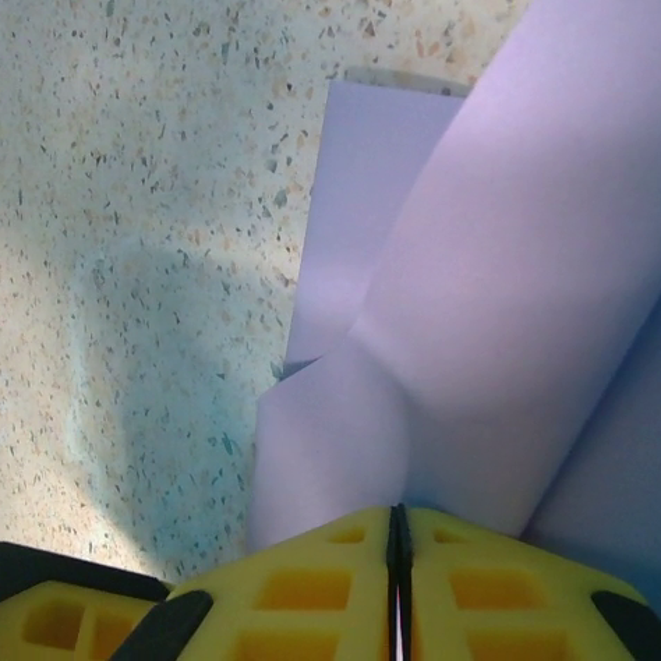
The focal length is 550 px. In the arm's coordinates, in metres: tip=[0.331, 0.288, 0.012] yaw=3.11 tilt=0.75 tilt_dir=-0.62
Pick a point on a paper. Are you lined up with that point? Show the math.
Paper: pixel (548, 218)
Where the gripper would land if it went straight down: (410, 528)
Gap right in the image ≈ 0.026 m
Gap up in the image ≈ 0.051 m
Image right, in the arm's axes = (cos(yaw), sin(yaw)) = (cos(3.11), sin(3.11)) = (-1.000, 0.032)
Image up, in the arm's axes = (-sin(yaw), cos(yaw)) = (-0.032, -1.000)
Move = gap right × image right + gap up × image up = 0.026 × (-1.000, 0.032) + 0.051 × (-0.032, -1.000) = (-0.028, -0.050) m
New position = tip + move = (0.331, 0.288) + (-0.028, -0.050) = (0.303, 0.238) m
Distance to move = √((-0.028)² + (-0.050)²) = 0.057 m
Lined up (within 0.02 m)? 0.057 ≥ 0.02, so no
